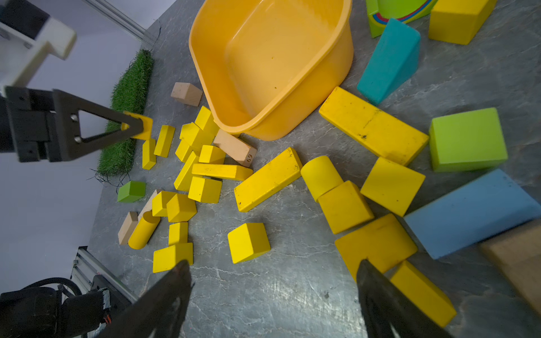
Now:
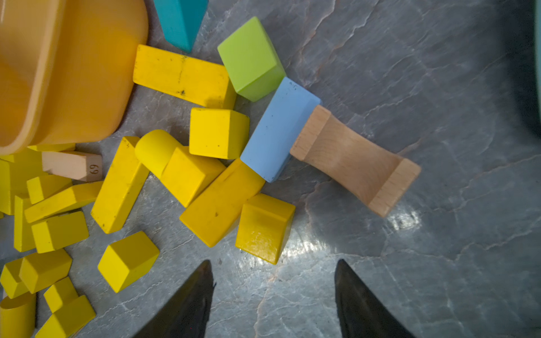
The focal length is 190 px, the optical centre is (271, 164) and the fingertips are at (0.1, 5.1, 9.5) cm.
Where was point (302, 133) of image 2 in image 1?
[520, 238]
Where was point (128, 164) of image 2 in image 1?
[283, 169]
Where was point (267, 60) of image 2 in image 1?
[497, 152]
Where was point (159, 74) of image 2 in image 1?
[346, 114]
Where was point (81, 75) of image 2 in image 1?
[296, 97]
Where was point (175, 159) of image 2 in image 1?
[342, 190]
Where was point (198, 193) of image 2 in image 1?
[352, 229]
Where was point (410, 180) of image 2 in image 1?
out of view
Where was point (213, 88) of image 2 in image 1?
[400, 145]
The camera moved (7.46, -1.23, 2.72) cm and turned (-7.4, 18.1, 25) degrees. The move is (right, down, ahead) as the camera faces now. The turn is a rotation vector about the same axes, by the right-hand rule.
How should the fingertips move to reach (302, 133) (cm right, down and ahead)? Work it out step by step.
In image 1: (520, 238)
Lens distortion: small
Without the rotation = (520, 238) rotated by (7.4, -18.1, -25) degrees = (403, 126)
Shift in x = 403 - 302 = 101 px
Pixels from centre = 403 - 271 = 132 px
Depth = (focal length × move right - pixels from centre × move ahead) / shift = (190 × 7.46 - 132 × 2.72) / 101 = (1417.4 - 359.04) / 101 = 1058.36 / 101 = 10.5 cm
Right of the camera = (x - centre x) × depth / focal length = (302 - 271) × 10.5 / 190 = 1.7 cm
Down from the camera = (y - centre y) × depth / focal length = (133 - 164) × 10.5 / 190 = -1.7 cm
Offset = (right, down, depth) - fingertips = (1.7, -1.7, 10.5) - (0.1, 5.1, 9.5) = (1.6, -6.8, 1.0) cm
Between the fingers? no
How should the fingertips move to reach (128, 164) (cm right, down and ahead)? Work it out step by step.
In image 1: (283, 169)
Lens distortion: small
Without the rotation = (283, 169) rotated by (7.4, -18.1, -25) degrees = (219, 152)
Shift in x = 219 - 128 = 91 px
Pixels from centre = 219 - 271 = -52 px
Depth = (focal length × move right - pixels from centre × move ahead) / shift = (190 × 7.46 - (-52) × 2.72) / 91 = (1417.4 - (-141.44)) / 91 = 1558.84 / 91 = 17.1 cm
Right of the camera = (x - centre x) × depth / focal length = (128 - 271) × 17.1 / 190 = -12.9 cm
Down from the camera = (y - centre y) × depth / focal length = (164 - 164) × 17.1 / 190 = 0.0 cm
Offset = (right, down, depth) - fingertips = (-12.9, 0.0, 17.1) - (0.1, 5.1, 9.5) = (-13.0, -5.1, 7.6) cm
Between the fingers? no
